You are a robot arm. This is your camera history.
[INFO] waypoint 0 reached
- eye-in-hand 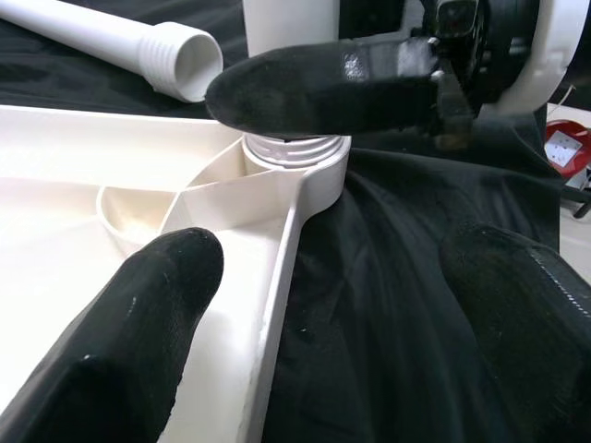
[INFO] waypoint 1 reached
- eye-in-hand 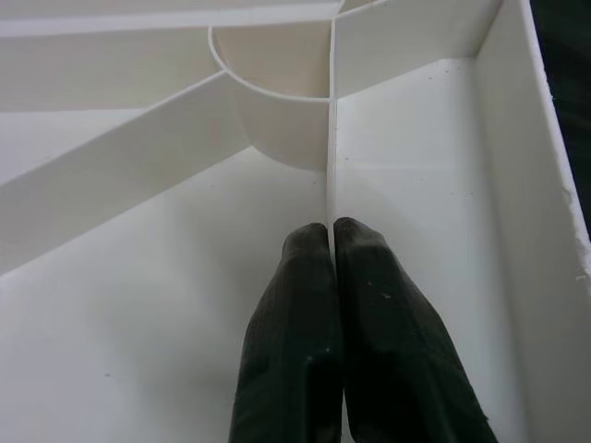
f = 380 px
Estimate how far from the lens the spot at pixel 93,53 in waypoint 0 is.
roughly 280 mm
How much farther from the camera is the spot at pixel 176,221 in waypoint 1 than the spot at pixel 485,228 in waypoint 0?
48 mm
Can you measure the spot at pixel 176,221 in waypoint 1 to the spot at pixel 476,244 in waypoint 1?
roughly 102 mm
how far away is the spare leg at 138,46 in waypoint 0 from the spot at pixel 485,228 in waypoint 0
roughly 254 mm
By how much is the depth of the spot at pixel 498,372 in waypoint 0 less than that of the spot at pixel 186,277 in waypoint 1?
52 mm
